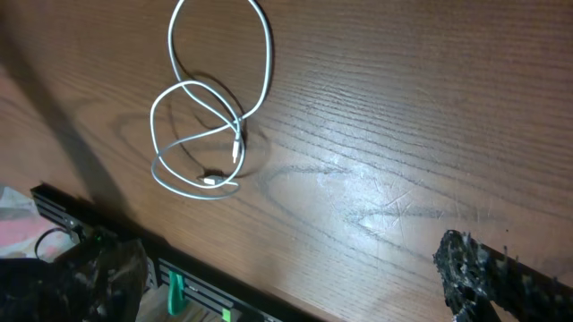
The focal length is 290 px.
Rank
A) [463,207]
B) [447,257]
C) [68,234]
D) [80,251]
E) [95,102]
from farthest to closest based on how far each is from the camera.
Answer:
[68,234]
[80,251]
[95,102]
[463,207]
[447,257]

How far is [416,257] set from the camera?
0.250 m

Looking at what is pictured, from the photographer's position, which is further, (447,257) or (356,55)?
(356,55)

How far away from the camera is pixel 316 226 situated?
11.18 inches

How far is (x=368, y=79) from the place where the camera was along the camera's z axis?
0.209m

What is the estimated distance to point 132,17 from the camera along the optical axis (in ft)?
0.915

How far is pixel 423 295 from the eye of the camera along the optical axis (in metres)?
0.262

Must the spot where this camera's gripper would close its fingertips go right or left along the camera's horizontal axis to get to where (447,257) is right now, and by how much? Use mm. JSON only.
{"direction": "right", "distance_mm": 51}

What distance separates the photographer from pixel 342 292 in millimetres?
305

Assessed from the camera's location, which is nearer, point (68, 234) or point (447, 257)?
point (447, 257)

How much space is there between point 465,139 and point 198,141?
24.1 centimetres

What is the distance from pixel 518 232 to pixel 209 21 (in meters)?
0.290

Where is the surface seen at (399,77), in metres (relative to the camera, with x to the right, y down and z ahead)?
(0.080, -0.057, 0.199)

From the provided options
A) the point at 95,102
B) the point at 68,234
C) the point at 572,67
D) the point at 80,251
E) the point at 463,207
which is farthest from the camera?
the point at 68,234

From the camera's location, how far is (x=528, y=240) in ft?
0.671

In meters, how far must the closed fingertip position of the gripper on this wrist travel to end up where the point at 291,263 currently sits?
0.240

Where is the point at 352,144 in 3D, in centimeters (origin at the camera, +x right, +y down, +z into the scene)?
(5.5, -1.2, 23.4)

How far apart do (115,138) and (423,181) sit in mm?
357

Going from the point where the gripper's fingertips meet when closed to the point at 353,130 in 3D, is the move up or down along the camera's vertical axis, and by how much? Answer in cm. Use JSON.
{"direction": "up", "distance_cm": 5.8}

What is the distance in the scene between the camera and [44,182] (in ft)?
1.683

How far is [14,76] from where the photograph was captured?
415mm

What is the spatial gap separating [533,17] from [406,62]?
0.218 ft

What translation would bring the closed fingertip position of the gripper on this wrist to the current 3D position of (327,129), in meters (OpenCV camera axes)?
(0.036, -0.060, 0.143)

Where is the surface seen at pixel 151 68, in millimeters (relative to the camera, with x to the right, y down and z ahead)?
(-134, -93, 294)

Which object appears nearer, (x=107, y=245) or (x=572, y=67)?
(x=572, y=67)

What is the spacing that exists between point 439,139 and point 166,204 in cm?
32.2

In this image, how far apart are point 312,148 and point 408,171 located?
79 millimetres
